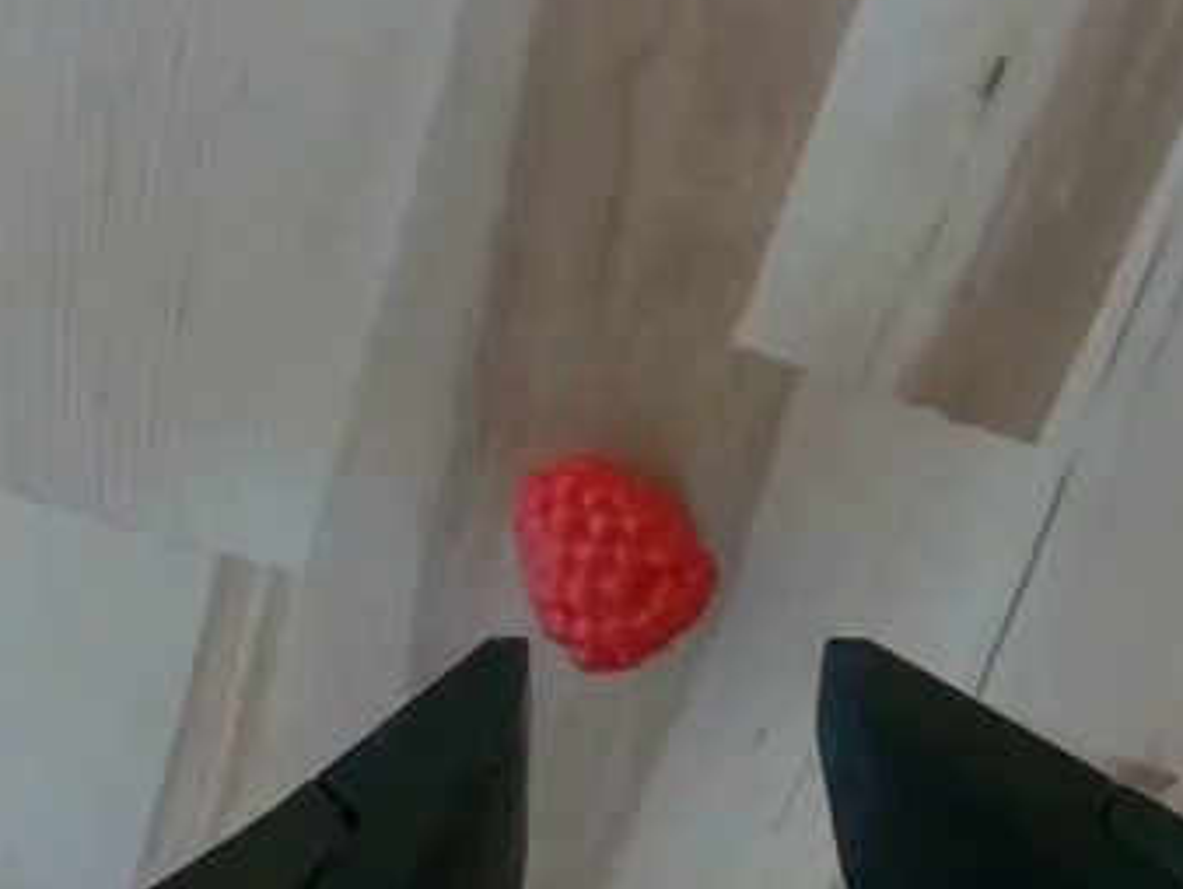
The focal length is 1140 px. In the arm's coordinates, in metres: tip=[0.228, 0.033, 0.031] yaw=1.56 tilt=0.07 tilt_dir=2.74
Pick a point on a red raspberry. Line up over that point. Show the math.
Red raspberry: at (621, 565)
Where the gripper would land: (668, 579)
Gap right in the image ≈ -0.006 m
Gap up in the image ≈ 0.002 m
Image right, in the arm's axes = (cos(yaw), sin(yaw)) = (cos(1.56), sin(1.56)) = (0.011, 1.000)
Image up, in the arm's axes = (-sin(yaw), cos(yaw)) = (-1.000, 0.011)
Move = gap right × image right + gap up × image up = -0.006 × (0.011, 1.000) + 0.002 × (-1.000, 0.011) = (-0.002, -0.006) m
New position = tip + move = (0.228, 0.033) + (-0.002, -0.006) = (0.226, 0.027) m
Distance to move = √((-0.002)² + (-0.006)²) = 0.006 m
Lined up already (within 0.02 m)? 0.006 < 0.02, so yes
